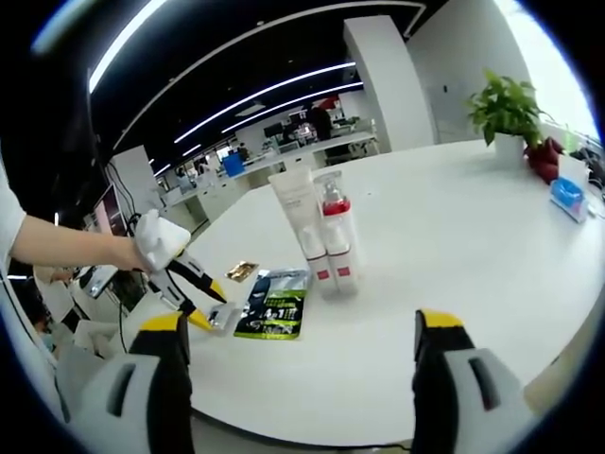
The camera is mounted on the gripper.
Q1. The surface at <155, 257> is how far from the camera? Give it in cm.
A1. 21.2 centimetres

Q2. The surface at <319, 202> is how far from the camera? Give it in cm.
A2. 27.2 centimetres

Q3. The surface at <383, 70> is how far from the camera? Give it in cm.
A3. 180.0 centimetres

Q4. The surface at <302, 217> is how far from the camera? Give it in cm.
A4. 28.0 centimetres

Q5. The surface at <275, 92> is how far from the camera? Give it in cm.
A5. 434.4 centimetres

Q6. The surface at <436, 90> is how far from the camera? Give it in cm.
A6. 194.1 centimetres

